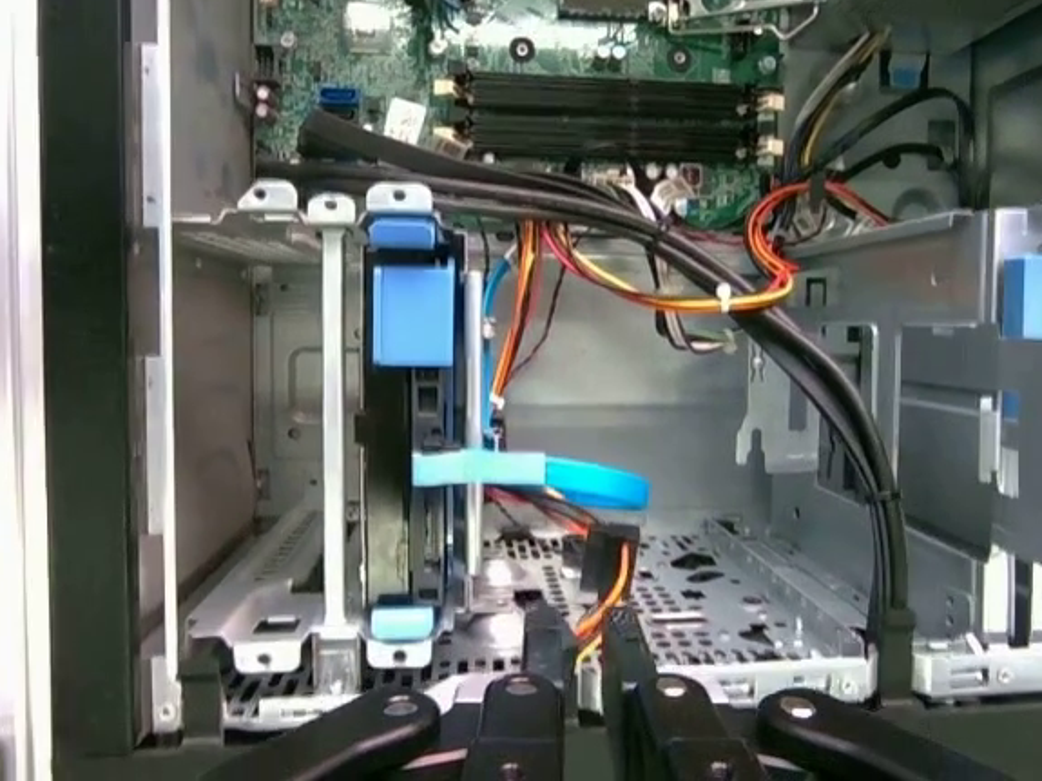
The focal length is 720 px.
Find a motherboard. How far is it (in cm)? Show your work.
Position in the image: (493, 37)
Edges: (255, 1), (780, 86)
Size in the image = sqrt((780 - 255)^2 + (86 - 1)^2) = 532 px
Physical size ≈ 24.4 cm
Depth = focal length * physical size / size in the image = 720 * 24.4 / 532 = 33.0 cm
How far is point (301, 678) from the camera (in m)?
0.190
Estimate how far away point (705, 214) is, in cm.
34.3
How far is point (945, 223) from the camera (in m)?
0.218
